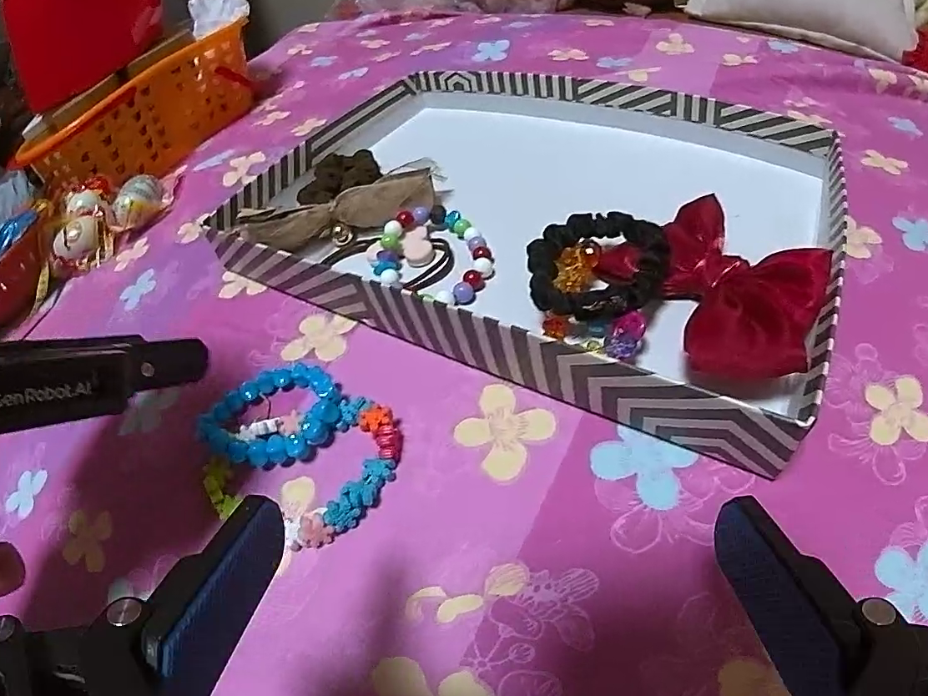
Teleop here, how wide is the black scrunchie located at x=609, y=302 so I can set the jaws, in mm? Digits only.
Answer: 60
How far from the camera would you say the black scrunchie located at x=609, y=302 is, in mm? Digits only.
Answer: 194
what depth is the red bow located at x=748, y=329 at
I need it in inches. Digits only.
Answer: 6.8
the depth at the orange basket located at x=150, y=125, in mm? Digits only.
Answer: 422
